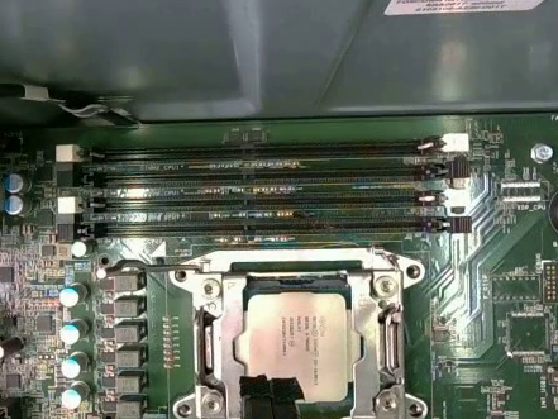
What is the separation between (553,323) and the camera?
0.209 metres

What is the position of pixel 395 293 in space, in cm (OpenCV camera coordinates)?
(4.5, 3.3, 20.2)

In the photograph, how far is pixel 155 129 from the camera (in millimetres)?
203

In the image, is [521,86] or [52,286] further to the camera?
[52,286]

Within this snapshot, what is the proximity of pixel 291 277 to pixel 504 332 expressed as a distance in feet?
0.290

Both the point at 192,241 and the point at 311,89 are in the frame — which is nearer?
the point at 311,89

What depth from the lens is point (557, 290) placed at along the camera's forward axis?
0.685 feet

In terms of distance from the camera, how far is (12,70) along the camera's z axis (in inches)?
5.57

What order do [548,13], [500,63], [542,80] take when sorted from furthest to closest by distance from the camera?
[542,80]
[500,63]
[548,13]

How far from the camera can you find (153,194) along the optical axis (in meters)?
0.203

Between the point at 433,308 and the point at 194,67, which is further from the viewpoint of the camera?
the point at 433,308

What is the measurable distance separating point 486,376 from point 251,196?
0.391 ft

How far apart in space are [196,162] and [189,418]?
0.105 meters

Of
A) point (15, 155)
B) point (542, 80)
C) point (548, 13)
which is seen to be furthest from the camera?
point (15, 155)

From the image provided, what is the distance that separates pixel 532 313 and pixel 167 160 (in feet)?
0.524

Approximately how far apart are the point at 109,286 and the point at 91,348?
1.08 inches

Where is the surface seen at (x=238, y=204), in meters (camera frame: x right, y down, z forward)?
(-0.017, -0.002, 0.203)

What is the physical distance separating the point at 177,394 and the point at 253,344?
0.040 meters

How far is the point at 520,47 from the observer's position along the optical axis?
13.1 centimetres

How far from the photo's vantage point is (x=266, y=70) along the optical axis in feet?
0.467

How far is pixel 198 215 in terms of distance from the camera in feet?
0.668

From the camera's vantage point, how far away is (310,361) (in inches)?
7.78

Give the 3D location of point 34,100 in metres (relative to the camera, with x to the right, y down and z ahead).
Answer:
(-0.085, -0.038, 0.167)
